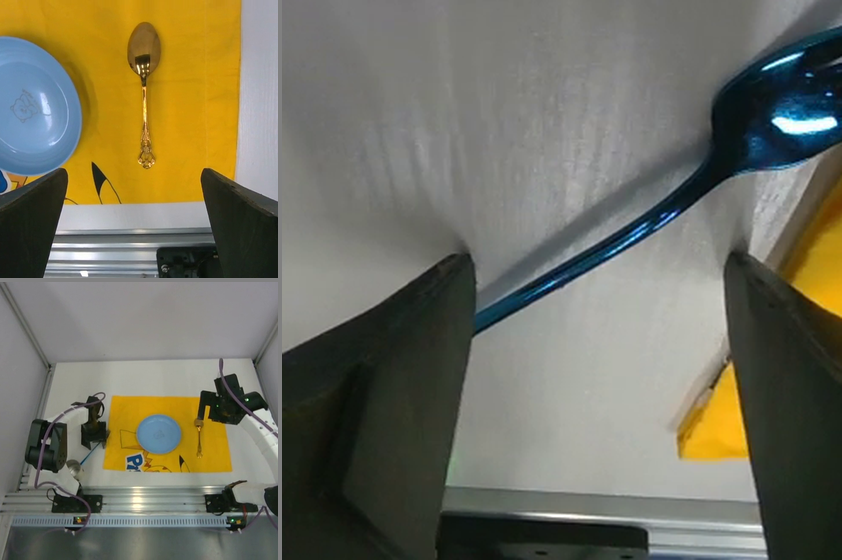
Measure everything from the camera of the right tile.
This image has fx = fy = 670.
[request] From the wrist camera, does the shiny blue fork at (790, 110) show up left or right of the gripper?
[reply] right
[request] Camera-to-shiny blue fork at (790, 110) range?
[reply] 10.8 centimeters
